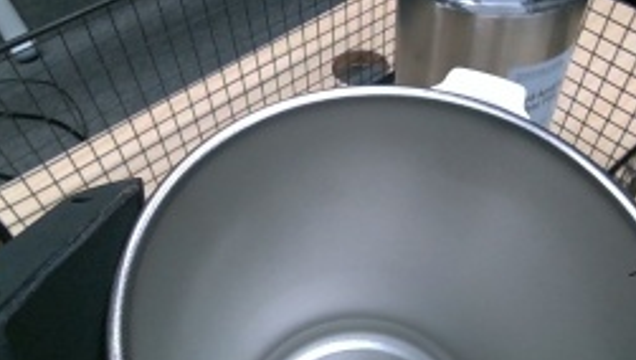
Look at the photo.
Out of the surface at x=219, y=117 and the surface at x=452, y=280, closest to the camera is the surface at x=452, y=280.
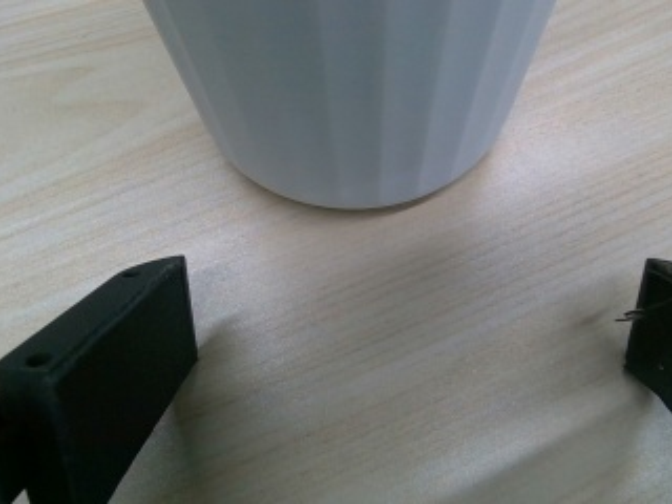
Out of the surface at x=500, y=141 and the surface at x=355, y=379, closest to the camera is the surface at x=355, y=379.
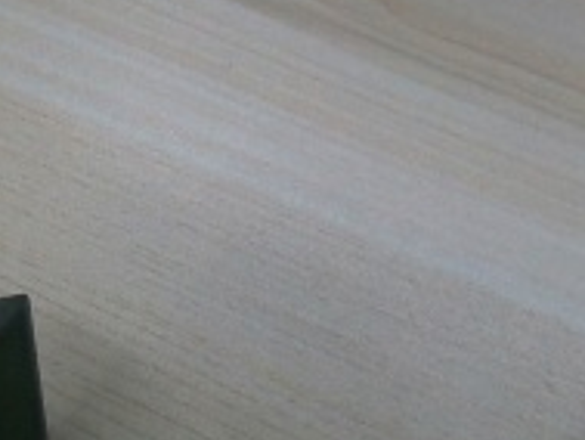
Out of the surface at x=289, y=94 and the surface at x=295, y=280, closest to the camera is the surface at x=295, y=280.
